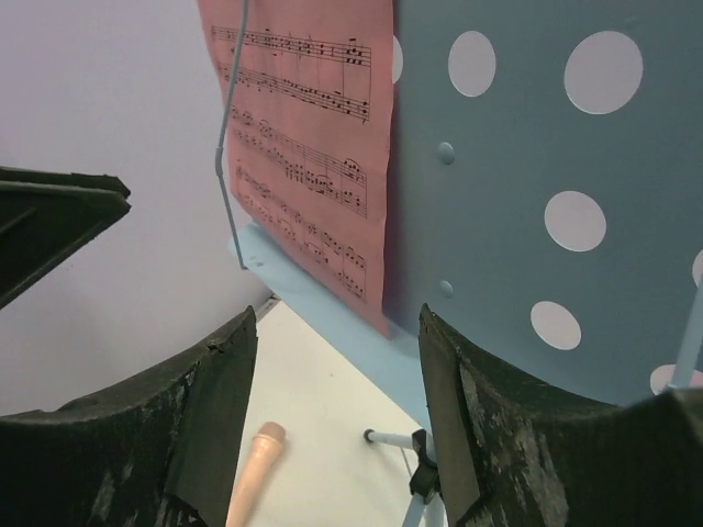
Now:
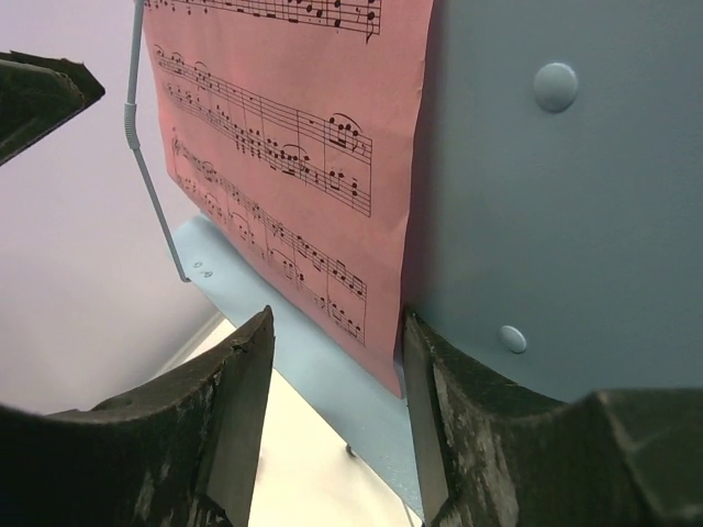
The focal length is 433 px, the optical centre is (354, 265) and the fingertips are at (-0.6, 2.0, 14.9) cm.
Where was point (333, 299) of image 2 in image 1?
[346, 273]
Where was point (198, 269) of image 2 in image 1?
[252, 261]
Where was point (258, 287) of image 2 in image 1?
[295, 271]
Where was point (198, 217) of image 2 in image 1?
[251, 225]
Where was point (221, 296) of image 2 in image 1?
[269, 279]
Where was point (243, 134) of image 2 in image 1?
[291, 167]
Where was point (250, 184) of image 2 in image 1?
[294, 199]
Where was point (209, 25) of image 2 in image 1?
[272, 100]
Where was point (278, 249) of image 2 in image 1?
[312, 242]
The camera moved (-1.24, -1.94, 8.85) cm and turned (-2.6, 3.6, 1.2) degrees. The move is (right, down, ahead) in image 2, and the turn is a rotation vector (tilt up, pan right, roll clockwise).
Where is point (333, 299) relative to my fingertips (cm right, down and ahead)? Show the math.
Same point in image 1: (346, 273)
Lens distortion: small
Without the rotation = (346, 273) rotated by (2.6, -3.6, -1.2) degrees = (319, 254)
Disparity in y = 254 - 299 = -45 px
Pixels from centre = 254 - 265 = -11 px
Depth = (focal length * move down - pixels from centre * move ahead) / disparity = (433 * (-1.94) - (-11) * 8.85) / (-45) = (-840.02 - (-97.35)) / (-45) = -742.67 / (-45) = 16.5 cm
Right of the camera = (x - centre x) * depth / focal length = (333 - 354) * 16.5 / 433 = -0.8 cm
Down from the camera = (y - centre y) * depth / focal length = (299 - 265) * 16.5 / 433 = 1.3 cm
Offset = (right, down, depth) - fingertips = (-0.8, 1.3, 16.5) - (-0.6, 2.0, 14.9) = (-0.2, -0.7, 1.6) cm
Would the fingertips close on that exact spot? no
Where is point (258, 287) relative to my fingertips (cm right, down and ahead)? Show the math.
Same point in image 1: (295, 271)
Lens distortion: small
Without the rotation = (295, 271) rotated by (2.6, -3.6, -1.2) degrees = (267, 253)
Disparity in y = 253 - 287 = -34 px
Pixels from centre = 253 - 265 = -12 px
Depth = (focal length * move down - pixels from centre * move ahead) / disparity = (433 * (-1.94) - (-12) * 8.85) / (-34) = (-840.02 - (-106.2)) / (-34) = -733.82 / (-34) = 21.6 cm
Right of the camera = (x - centre x) * depth / focal length = (258 - 354) * 21.6 / 433 = -4.8 cm
Down from the camera = (y - centre y) * depth / focal length = (287 - 265) * 21.6 / 433 = 1.1 cm
Offset = (right, down, depth) - fingertips = (-4.8, 1.1, 21.6) - (-0.6, 2.0, 14.9) = (-4.2, -0.9, 6.7) cm
Would the fingertips close on that exact spot? no
